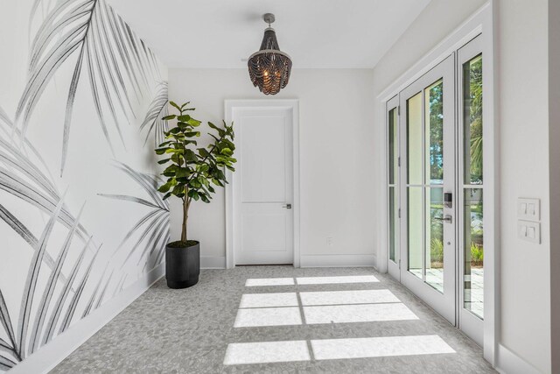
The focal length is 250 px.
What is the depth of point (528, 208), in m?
1.35
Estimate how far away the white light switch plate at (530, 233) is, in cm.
135.4
